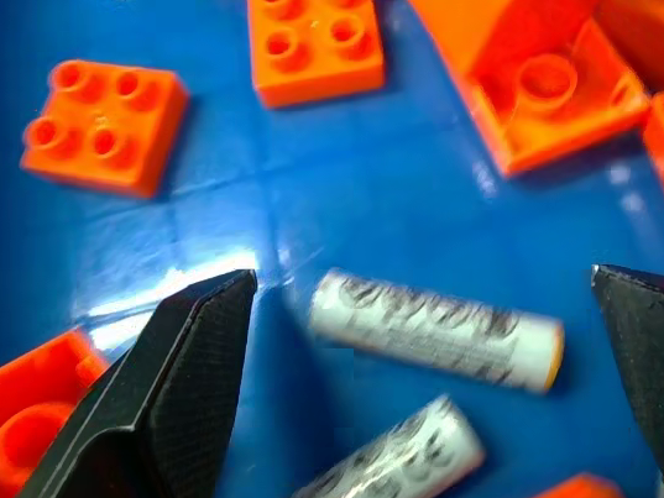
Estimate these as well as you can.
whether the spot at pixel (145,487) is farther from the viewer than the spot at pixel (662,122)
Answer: no
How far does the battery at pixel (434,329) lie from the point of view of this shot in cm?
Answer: 9.6 cm
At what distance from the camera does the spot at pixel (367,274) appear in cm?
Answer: 11.1 cm
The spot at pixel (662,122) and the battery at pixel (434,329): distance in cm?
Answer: 6.6 cm
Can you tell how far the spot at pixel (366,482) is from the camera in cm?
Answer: 8.8 cm
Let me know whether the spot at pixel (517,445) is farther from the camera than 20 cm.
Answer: no
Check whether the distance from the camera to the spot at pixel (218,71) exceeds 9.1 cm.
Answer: yes
